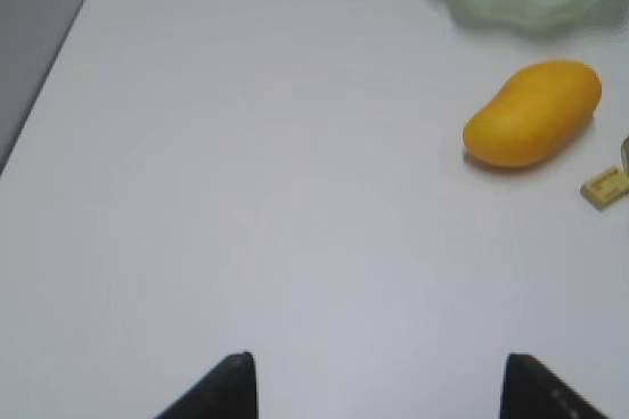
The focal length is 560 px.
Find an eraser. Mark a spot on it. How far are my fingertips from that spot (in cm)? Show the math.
Where the fingertips would meet: pixel (375, 392), depth ≈ 12.0 cm
Eraser: pixel (613, 183), depth ≈ 40.9 cm
Forward = object depth − fingertip depth = 40.9 − 12.0 = 28.9 cm
Right of the fingertips ≈ 17.8 cm
Down from the fingertips ≈ -7.6 cm
Distance = √(forward² + right² + down²) = √(28.9² + 17.8² + (-7.6)²) = 34.8 cm
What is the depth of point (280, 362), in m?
0.35
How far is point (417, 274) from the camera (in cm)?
38.5
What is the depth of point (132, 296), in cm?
38.5
